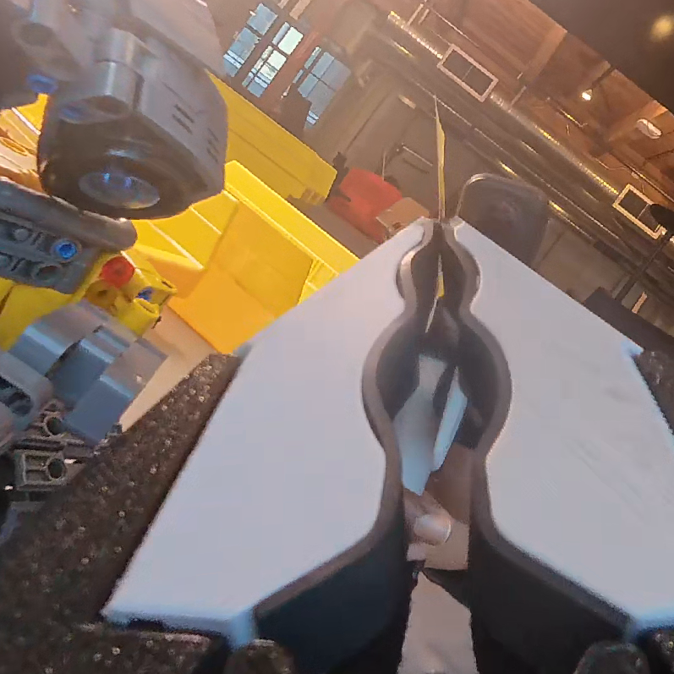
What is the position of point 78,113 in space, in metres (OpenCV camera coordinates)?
(-0.049, -0.045, 0.144)

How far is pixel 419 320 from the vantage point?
131 mm

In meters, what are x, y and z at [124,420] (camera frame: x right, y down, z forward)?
(-0.098, 0.039, 0.364)

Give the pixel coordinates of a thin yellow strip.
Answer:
(440, 161)

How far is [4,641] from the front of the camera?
0.229 ft

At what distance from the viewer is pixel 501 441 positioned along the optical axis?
8.1 cm

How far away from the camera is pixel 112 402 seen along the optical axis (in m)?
0.146

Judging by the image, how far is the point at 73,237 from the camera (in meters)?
0.183

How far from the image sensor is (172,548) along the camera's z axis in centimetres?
7.5

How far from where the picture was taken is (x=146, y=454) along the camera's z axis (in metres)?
0.087

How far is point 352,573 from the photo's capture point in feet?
0.231
